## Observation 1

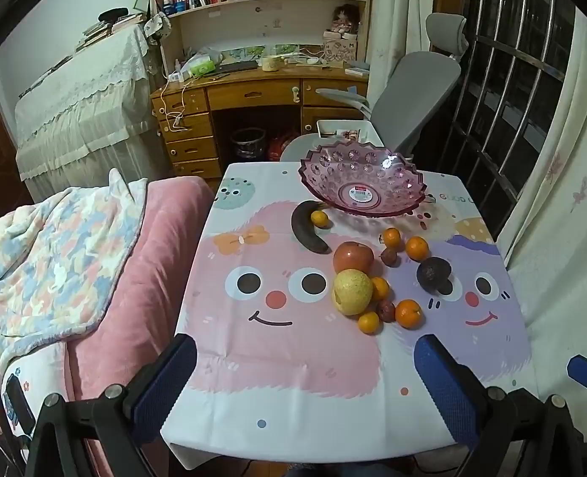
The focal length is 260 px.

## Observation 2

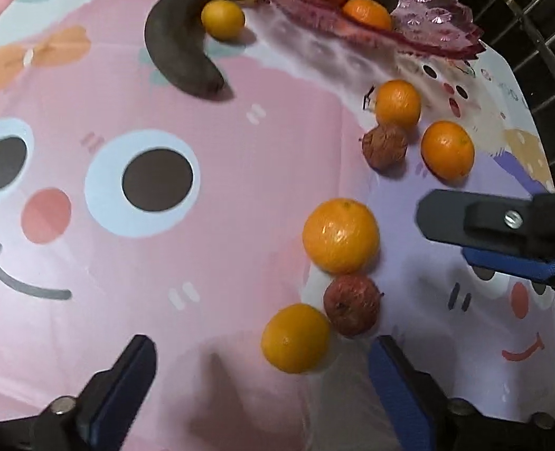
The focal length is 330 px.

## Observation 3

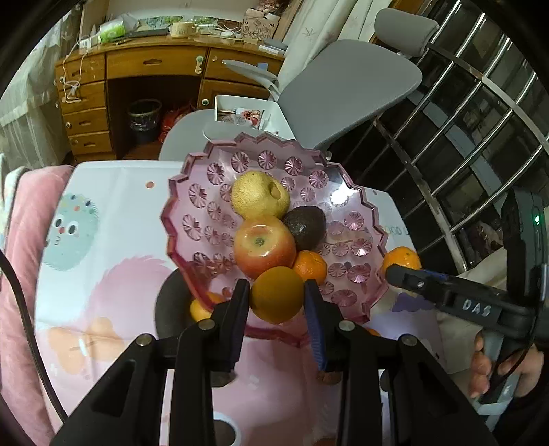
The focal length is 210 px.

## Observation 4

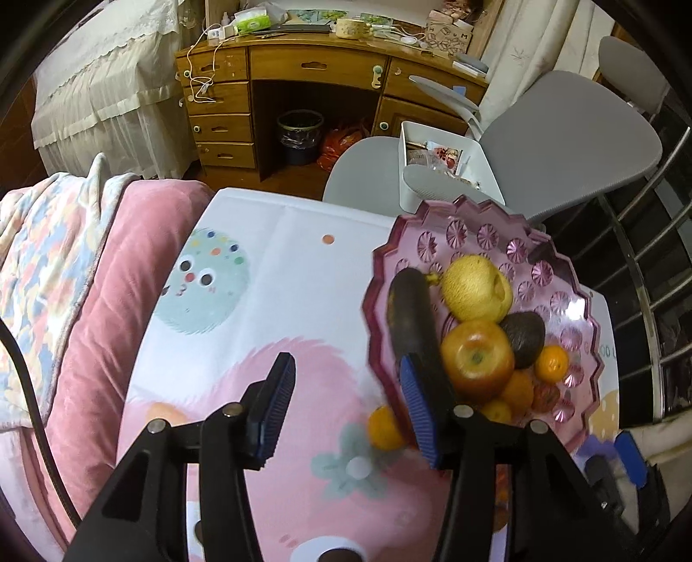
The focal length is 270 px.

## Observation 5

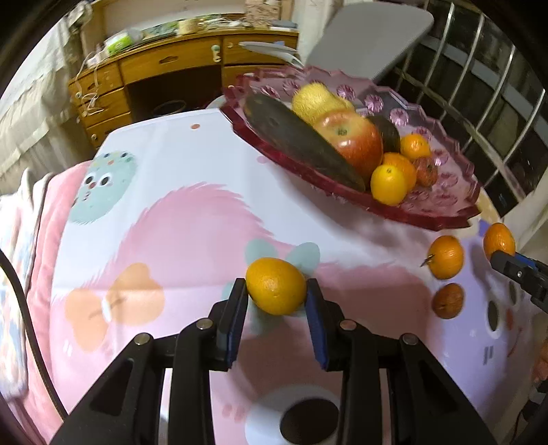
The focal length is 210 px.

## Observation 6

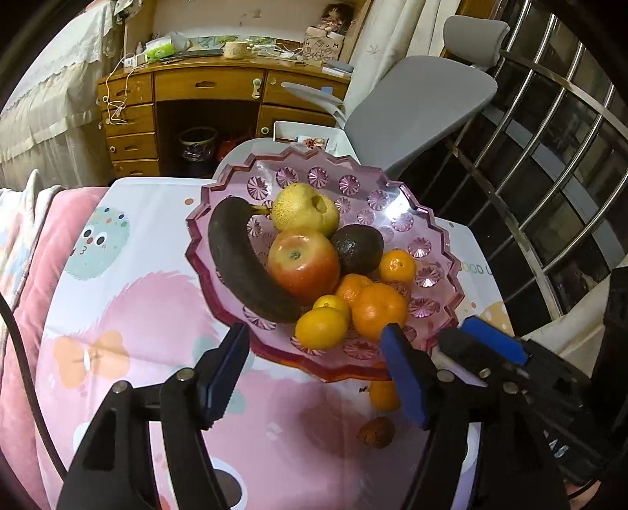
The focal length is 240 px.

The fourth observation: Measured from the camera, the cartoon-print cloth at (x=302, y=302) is 0.247m away.
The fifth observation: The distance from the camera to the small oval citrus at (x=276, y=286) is 0.107m.
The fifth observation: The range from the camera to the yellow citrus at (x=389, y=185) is 0.138m.
